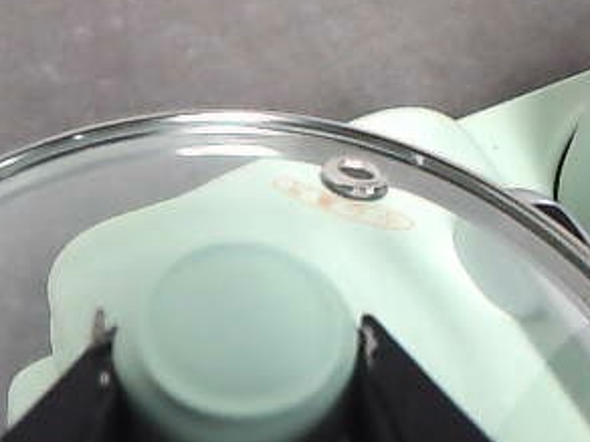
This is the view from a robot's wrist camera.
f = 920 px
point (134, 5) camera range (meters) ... 0.488
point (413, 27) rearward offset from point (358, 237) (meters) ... 0.302
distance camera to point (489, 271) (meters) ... 0.181
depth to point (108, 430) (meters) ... 0.096
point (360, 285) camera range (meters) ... 0.177
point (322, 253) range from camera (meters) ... 0.180
